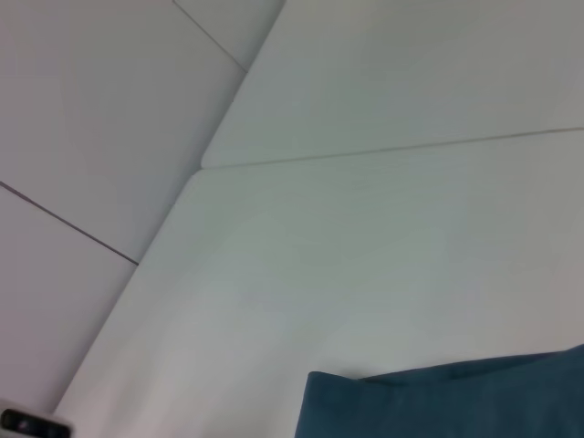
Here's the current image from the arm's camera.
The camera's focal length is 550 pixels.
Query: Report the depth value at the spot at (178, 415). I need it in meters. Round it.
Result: 0.60 m
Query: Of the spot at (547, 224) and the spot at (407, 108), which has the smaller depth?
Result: the spot at (547, 224)
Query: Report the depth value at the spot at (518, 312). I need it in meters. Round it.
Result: 0.39 m
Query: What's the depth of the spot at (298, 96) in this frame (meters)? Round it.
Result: 0.81 m
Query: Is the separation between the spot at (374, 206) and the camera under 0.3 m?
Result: no
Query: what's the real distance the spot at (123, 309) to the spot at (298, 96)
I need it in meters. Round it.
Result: 0.42 m
